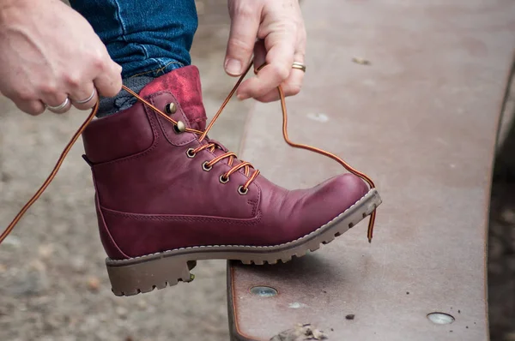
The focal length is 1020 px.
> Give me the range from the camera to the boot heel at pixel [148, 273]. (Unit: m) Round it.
0.99
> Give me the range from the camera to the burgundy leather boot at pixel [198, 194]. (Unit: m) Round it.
0.97
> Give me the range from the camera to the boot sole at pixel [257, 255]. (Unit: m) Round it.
0.96
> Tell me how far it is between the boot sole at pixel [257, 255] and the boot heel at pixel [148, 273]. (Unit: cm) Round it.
11
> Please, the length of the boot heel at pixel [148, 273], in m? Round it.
0.08
